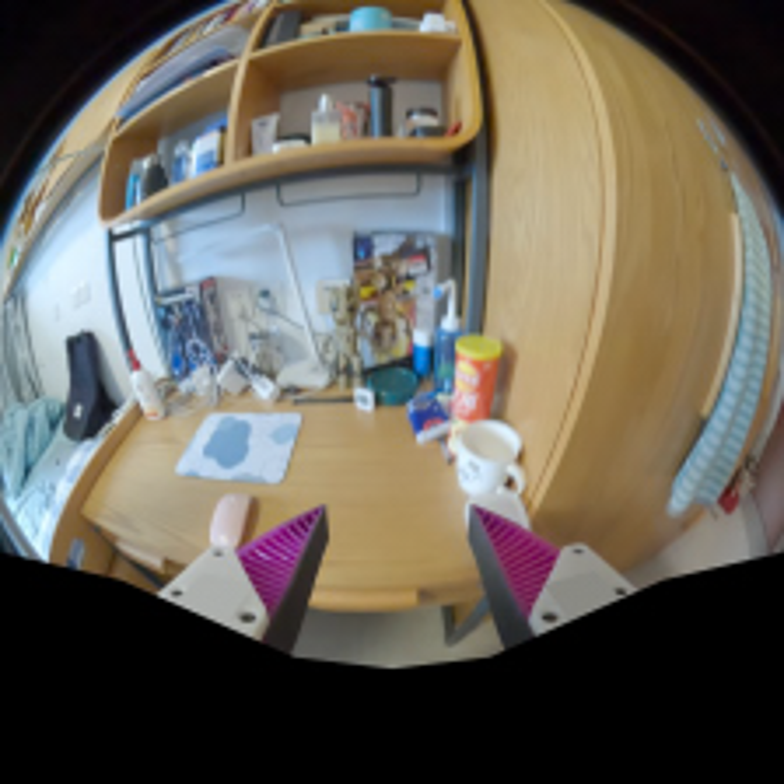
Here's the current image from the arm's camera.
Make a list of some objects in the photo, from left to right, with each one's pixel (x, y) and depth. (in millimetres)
1. white spray bottle: [145, 390], 609 mm
2. blue and white mouse pad: [229, 446], 587 mm
3. pink computer mouse: [232, 512], 417 mm
4. white desk lamp: [313, 372], 810 mm
5. dark green round container: [393, 386], 747 mm
6. small blue box: [425, 411], 648 mm
7. red canister with yellow lid: [477, 362], 447 mm
8. white mug: [488, 449], 483 mm

